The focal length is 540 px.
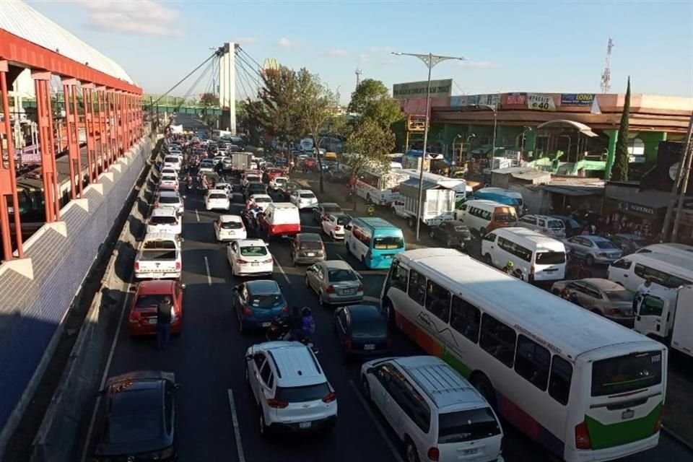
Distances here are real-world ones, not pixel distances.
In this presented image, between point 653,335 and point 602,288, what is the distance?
8.79 ft

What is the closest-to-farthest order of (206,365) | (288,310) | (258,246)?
(206,365) < (288,310) < (258,246)

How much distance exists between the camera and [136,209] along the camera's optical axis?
3180cm

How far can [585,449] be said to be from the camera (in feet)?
30.9

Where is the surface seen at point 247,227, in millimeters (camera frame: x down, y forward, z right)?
(-188, 31266, -5693)

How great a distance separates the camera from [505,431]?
11.5 m

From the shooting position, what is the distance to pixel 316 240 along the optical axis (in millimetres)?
24125

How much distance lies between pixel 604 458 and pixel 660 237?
72.4 ft

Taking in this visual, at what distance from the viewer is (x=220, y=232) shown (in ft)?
88.3

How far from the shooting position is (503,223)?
3017 cm

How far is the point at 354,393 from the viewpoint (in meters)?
12.9

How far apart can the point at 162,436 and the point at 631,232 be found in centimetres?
2989

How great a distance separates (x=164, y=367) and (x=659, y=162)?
98.4ft

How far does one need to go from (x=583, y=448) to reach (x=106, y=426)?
8.19 metres

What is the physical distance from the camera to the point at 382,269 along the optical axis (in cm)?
2394

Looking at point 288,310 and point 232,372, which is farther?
point 288,310

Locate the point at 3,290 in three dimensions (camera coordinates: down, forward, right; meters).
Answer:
(1.18, 10.76, -6.82)

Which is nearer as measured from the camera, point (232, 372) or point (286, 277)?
point (232, 372)

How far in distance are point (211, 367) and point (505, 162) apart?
44.4 m

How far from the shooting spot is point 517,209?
36.2m

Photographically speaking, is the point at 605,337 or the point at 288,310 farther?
the point at 288,310

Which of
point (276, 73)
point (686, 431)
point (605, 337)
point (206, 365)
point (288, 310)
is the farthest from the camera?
point (276, 73)

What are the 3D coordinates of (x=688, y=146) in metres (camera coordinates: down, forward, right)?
(-3.92, 24.98, 15.78)
